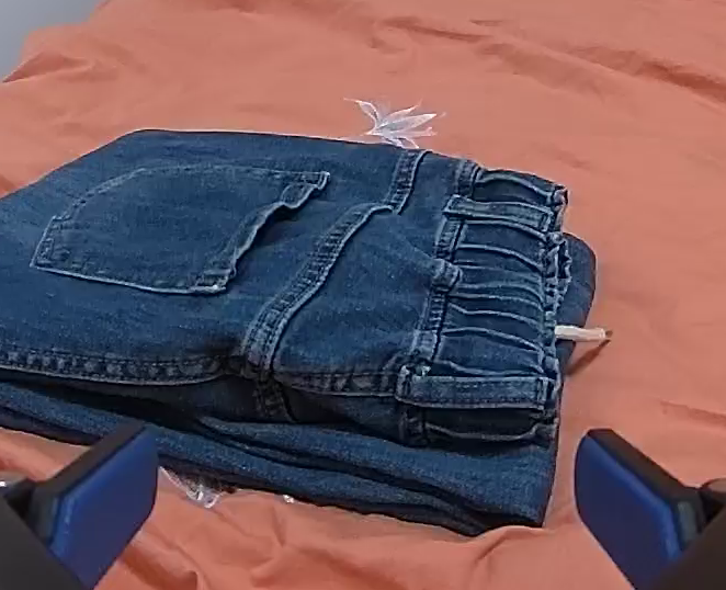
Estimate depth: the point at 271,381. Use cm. Maybe 24.2 centimeters.
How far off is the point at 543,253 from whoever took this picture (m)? Roughly 0.282 meters.
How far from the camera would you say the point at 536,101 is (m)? Depth: 0.542 meters.
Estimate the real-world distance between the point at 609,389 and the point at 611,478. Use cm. About 22.3 centimeters.
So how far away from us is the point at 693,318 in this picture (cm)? I'd say 35.9 centimeters.
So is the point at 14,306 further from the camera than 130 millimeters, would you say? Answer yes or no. yes
